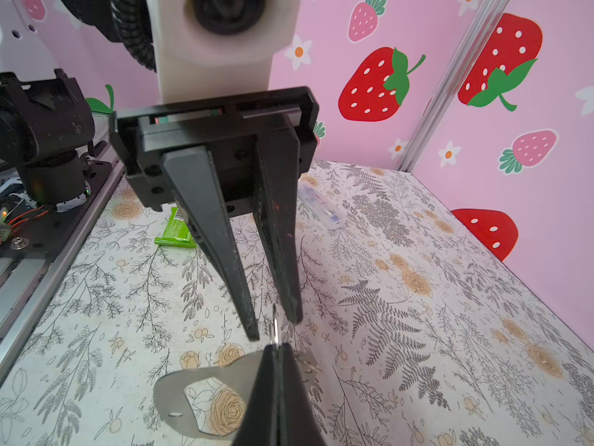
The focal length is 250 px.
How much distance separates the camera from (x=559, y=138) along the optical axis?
19.17 inches

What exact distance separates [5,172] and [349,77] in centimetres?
67.5

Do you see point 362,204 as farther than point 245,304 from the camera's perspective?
Yes

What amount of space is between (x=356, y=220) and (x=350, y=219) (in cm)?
1.4

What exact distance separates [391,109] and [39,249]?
77.0 cm

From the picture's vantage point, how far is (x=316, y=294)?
1.114 ft

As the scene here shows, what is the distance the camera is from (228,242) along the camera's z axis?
0.10 m

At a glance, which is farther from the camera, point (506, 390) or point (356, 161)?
point (356, 161)

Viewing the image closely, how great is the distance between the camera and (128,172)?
120 millimetres

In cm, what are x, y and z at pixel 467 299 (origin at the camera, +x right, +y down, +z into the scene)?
(26.6, 11.1, 41.5)

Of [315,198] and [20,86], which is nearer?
[20,86]

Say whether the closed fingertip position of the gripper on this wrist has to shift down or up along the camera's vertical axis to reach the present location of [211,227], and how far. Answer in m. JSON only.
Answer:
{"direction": "up", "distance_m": 0.047}

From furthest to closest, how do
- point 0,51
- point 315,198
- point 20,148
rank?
point 315,198
point 20,148
point 0,51

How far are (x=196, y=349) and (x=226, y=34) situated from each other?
25.7 centimetres

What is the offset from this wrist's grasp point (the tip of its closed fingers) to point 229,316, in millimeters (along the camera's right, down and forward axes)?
(-69, 50, 186)

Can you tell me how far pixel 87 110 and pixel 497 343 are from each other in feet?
1.98

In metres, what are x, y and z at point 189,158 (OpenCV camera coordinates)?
(-0.046, -0.026, 0.102)

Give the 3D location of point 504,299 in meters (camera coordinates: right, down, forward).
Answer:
(0.338, 0.116, 0.440)

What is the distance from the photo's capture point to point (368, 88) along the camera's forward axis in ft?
2.13

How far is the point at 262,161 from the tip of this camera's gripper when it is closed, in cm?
7.7

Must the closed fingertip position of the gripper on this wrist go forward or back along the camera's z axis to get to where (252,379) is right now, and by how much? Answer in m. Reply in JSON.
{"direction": "forward", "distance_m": 0.126}

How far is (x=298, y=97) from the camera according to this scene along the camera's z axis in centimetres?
13.1

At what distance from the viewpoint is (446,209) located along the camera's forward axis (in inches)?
25.06

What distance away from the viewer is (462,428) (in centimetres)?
26.7

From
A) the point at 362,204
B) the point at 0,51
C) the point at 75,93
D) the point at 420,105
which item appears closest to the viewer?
the point at 0,51

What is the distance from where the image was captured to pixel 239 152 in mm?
119

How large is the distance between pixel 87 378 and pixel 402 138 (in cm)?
82.7
